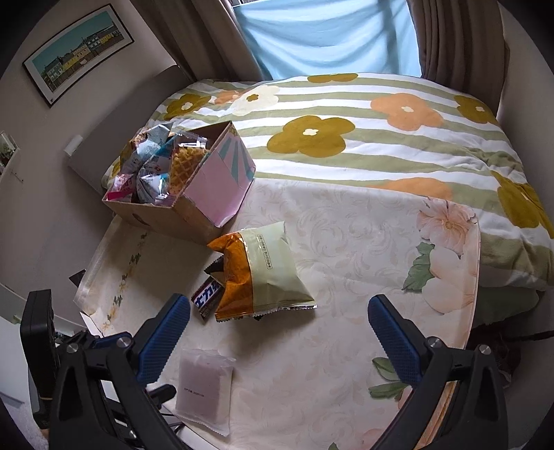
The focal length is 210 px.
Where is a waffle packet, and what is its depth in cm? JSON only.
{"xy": [262, 281], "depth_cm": 20.2}
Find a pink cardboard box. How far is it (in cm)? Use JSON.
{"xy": [214, 196], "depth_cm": 28.4}
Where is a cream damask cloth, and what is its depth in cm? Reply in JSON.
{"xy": [304, 374], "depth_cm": 19.1}
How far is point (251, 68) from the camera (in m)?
1.153
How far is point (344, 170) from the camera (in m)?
0.542
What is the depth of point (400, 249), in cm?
22.4
